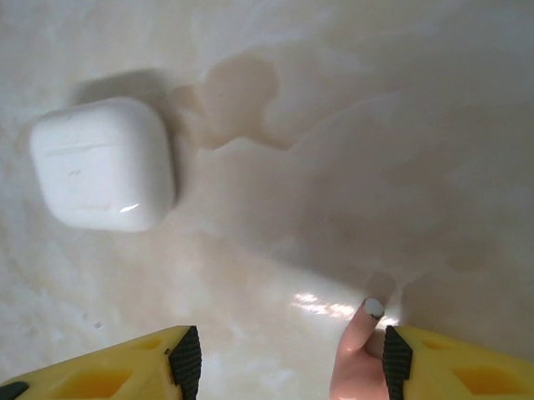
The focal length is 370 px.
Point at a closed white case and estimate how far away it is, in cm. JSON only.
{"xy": [104, 164], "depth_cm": 11.4}
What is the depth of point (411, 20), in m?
0.083
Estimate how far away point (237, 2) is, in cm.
10.3
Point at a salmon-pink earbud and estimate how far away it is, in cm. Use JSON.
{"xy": [358, 369], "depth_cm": 10.4}
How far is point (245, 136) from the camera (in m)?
0.110
